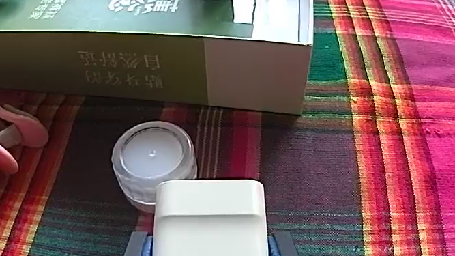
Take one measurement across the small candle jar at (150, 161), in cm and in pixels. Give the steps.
True size: about 2.8 cm
Edge pixels: (120, 186), (186, 134)
Size in the image = sqrt((186 - 120)^2 + (186 - 134)^2) = 84 px
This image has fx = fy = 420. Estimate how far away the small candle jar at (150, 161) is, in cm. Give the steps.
Distance = focal length * true size / size in the image = 420 * 2.8 / 84 = 14.0 cm
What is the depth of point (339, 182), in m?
0.14
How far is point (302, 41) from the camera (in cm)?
14.6
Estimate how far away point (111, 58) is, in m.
0.16
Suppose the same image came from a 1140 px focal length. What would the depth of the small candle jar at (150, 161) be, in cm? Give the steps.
Distance = focal length * true size / size in the image = 1140 * 2.8 / 84 = 38.0 cm
